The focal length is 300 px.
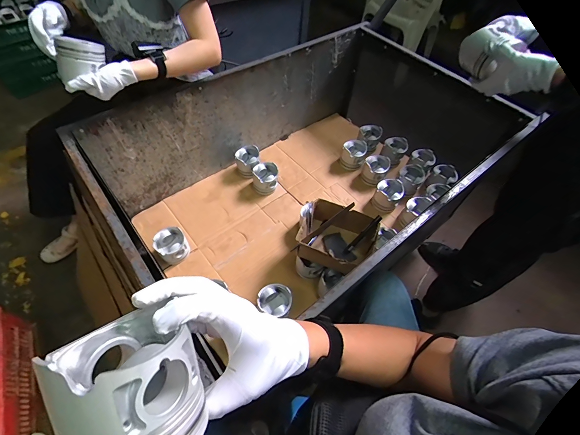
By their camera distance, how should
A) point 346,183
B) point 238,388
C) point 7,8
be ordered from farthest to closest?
point 7,8
point 346,183
point 238,388

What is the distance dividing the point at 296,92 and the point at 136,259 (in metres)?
0.864

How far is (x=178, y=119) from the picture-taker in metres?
0.894

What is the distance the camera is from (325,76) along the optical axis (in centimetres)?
116.3

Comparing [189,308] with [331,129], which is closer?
[189,308]

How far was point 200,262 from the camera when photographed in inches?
36.75

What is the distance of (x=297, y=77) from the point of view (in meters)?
1.081

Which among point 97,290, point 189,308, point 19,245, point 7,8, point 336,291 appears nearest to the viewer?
point 189,308

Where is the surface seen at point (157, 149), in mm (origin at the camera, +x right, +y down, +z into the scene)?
(-410, -210, 918)

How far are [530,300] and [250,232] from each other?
108.6 cm

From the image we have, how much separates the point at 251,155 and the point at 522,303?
120.3cm

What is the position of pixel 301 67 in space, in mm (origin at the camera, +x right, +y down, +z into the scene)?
(42, -534, 1060)

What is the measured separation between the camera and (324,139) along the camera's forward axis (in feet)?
4.213

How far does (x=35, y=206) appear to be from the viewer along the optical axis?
3.370 feet

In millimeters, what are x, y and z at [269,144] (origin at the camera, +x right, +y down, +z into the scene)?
(-83, -303, 1228)

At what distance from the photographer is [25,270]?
3.908 feet

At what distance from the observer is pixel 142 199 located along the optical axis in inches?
39.48

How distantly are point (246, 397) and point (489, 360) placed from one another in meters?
0.219

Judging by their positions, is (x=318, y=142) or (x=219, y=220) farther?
(x=318, y=142)

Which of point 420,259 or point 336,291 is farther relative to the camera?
point 420,259

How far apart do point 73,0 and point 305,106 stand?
78.9cm

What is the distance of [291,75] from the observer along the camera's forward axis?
1.056 metres

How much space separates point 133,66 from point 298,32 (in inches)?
45.88
